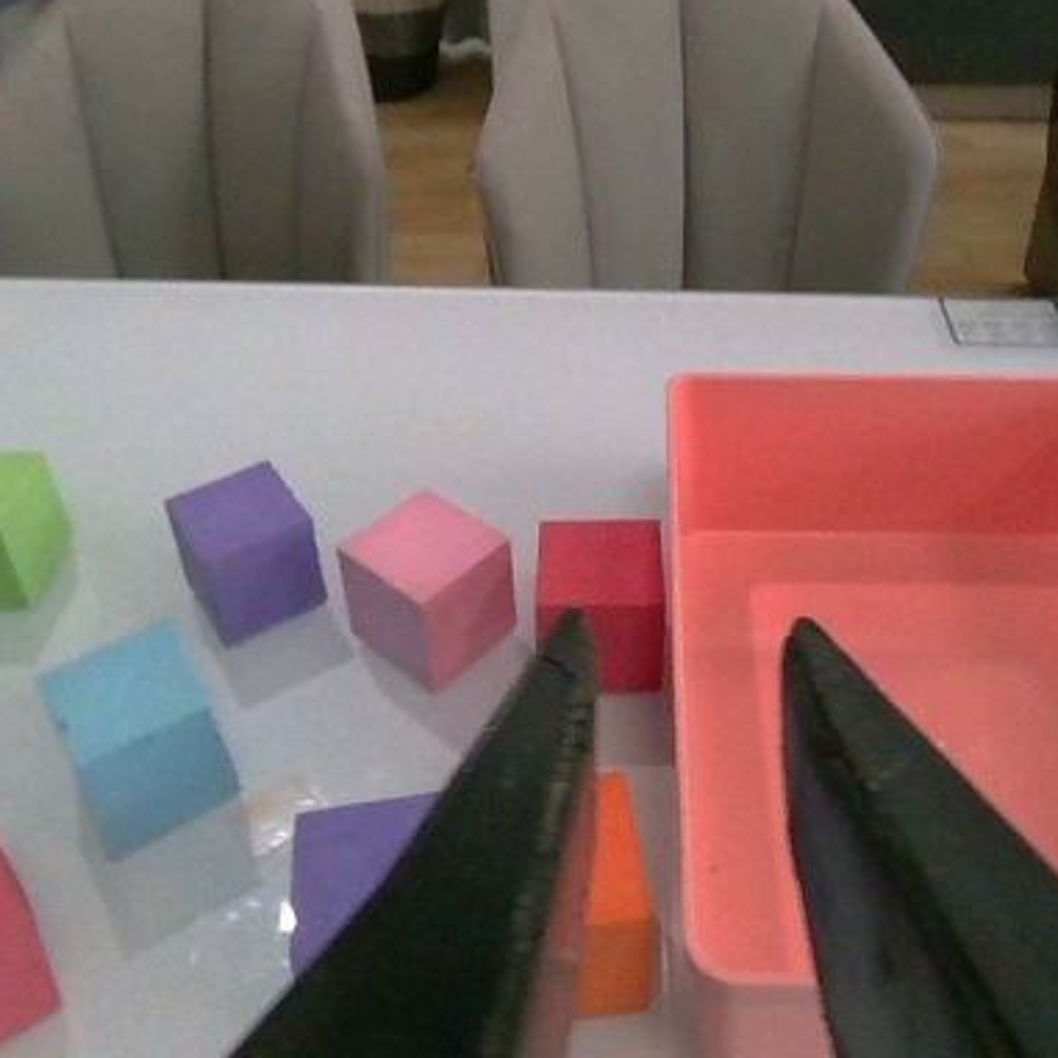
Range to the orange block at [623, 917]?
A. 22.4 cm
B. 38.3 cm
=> B
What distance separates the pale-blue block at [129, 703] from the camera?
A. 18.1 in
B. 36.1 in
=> A
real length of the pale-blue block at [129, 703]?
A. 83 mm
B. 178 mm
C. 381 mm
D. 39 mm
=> A
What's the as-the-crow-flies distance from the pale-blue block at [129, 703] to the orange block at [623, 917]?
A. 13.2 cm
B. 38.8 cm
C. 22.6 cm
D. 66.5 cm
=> C
